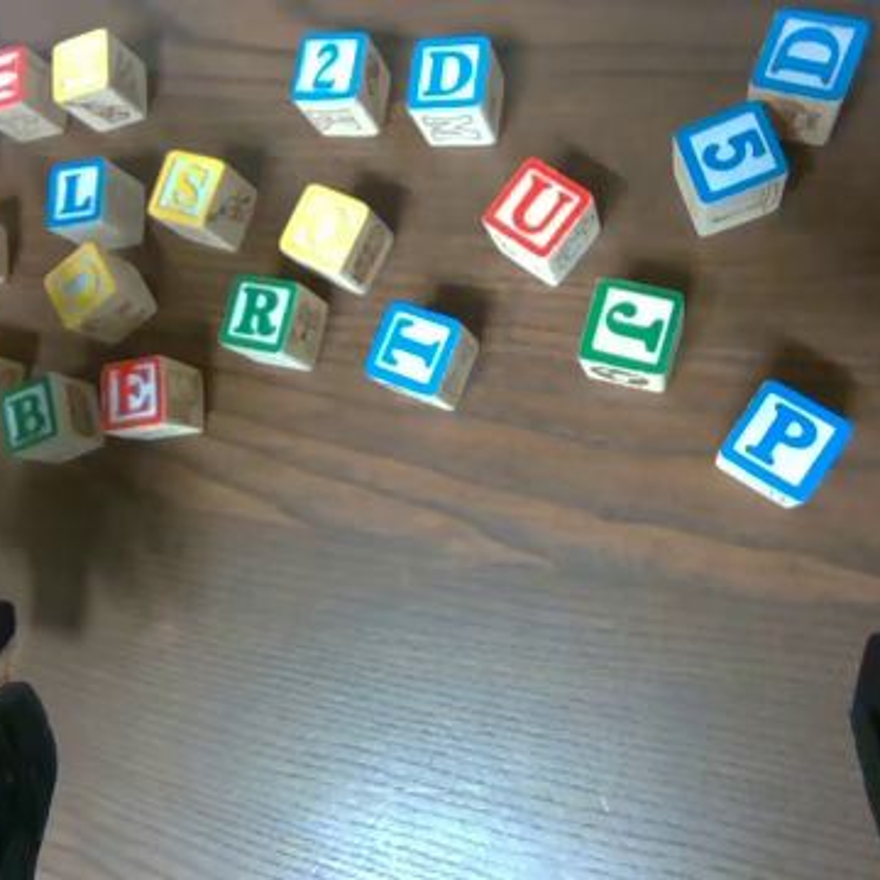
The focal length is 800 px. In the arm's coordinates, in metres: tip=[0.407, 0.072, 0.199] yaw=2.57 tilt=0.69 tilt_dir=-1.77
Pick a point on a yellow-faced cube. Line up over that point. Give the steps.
Yellow-faced cube: pixel (194, 199)
Spot straight below the gripper: (589, 642)
Offset right in the picture ≈ -0.154 m
Offset up in the picture ≈ 0.179 m
Picture right, in the arm's axes = (cos(yaw), sin(yaw)) = (cos(2.57), sin(2.57)) = (-0.841, 0.541)
Picture up, in the arm's axes = (-sin(yaw), cos(yaw)) = (-0.541, -0.841)
Move = offset right × picture right + offset up × picture up = -0.154 × (-0.841, 0.541) + 0.179 × (-0.541, -0.841) = (0.033, -0.234) m
Target = tip + move = (0.407, 0.072) + (0.033, -0.234) = (0.440, -0.162) m
Distance to move = √(0.033² + (-0.234)²) = 0.236 m
Lined up before moving (within 0.02 m)? 0.236 ≥ 0.02, so no
